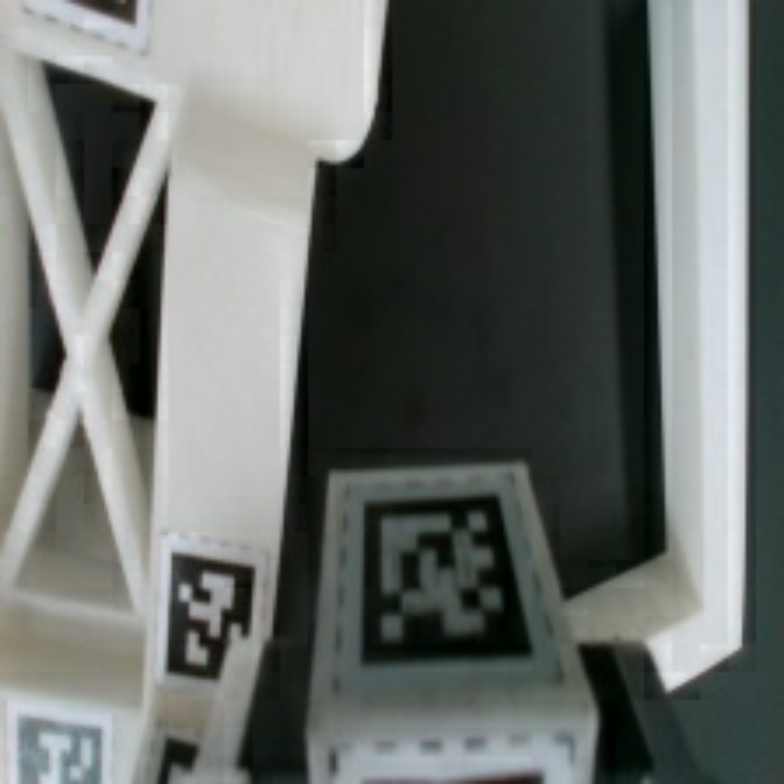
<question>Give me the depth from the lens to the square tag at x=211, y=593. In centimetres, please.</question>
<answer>Approximately 14.2 cm.</answer>
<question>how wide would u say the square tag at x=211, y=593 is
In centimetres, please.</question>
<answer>Approximately 2.6 cm.</answer>
